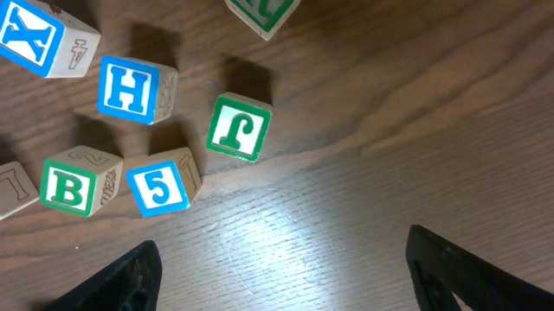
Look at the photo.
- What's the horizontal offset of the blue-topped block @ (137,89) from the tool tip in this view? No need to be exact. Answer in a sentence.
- The lateral shift required before the jaws line up with the blue-topped block @ (137,89) is 7 centimetres to the left.
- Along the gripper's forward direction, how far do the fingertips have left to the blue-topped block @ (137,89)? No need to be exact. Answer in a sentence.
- Ignoring sideways offset, the blue-topped block @ (137,89) is ahead of the fingertips along the gripper's pointing direction by 7 centimetres.
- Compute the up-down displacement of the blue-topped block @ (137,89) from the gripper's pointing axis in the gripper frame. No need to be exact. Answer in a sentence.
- To bring the jaws onto the blue-topped block @ (137,89) vertically in the wrist view, the gripper should travel 4 centimetres up.
